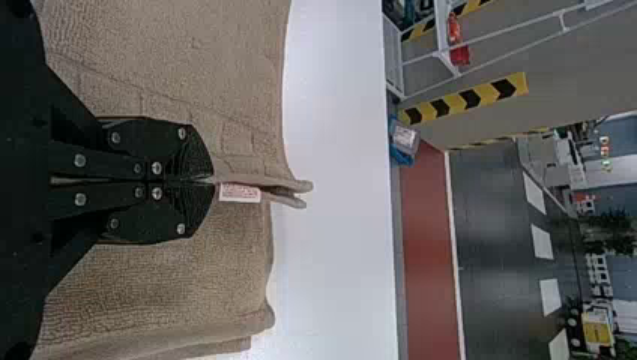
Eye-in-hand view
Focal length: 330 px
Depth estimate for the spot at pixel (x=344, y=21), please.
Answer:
The spot at pixel (x=344, y=21) sits about 43.9 centimeters away.
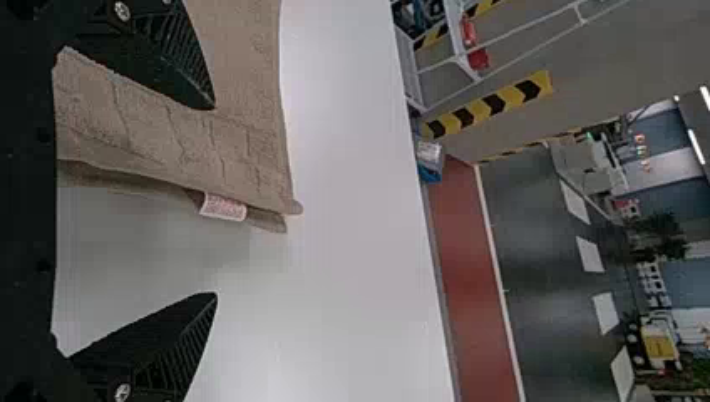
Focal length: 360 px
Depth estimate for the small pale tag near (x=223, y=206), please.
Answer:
The small pale tag near (x=223, y=206) sits about 23.8 centimeters away.
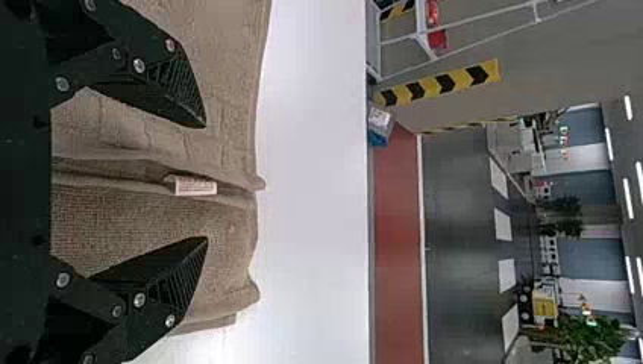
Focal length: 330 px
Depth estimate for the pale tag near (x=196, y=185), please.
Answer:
The pale tag near (x=196, y=185) sits about 21.8 centimeters away.
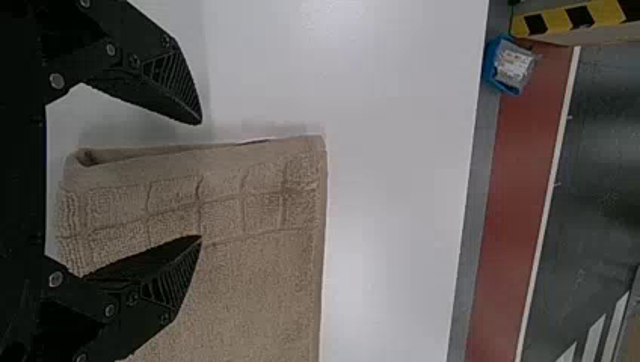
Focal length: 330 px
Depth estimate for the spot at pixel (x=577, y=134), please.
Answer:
The spot at pixel (x=577, y=134) sits about 261.6 centimeters away.
